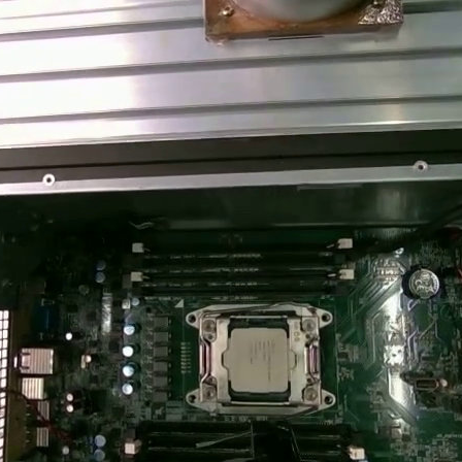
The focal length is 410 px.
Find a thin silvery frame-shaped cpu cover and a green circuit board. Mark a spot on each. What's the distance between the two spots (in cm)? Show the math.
Thin silvery frame-shaped cpu cover: pixel (256, 315), depth ≈ 28.7 cm
Green circuit board: pixel (424, 414), depth ≈ 27.4 cm
Offset across the image ≈ 13.0 cm
Depth offset = 28.7 - 27.4 = 1.3 cm
Distance = √(offset across the image² + depth offset²) = √(13.0² + 1.3²) = 13.1 cm
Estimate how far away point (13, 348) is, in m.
0.271
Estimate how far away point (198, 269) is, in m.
0.296
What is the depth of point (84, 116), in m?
0.344
